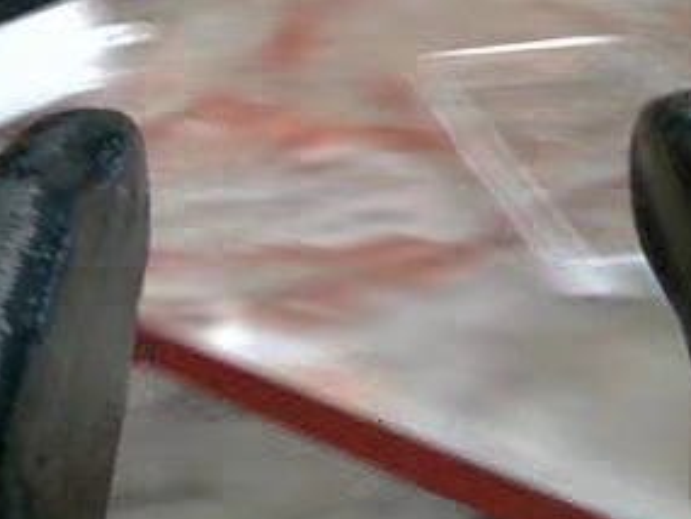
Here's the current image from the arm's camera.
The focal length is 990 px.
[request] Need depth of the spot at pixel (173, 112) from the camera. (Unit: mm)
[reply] 407
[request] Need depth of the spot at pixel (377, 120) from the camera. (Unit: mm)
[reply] 398
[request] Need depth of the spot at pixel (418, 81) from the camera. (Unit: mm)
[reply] 431
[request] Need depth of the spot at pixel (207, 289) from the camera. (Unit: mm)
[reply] 298
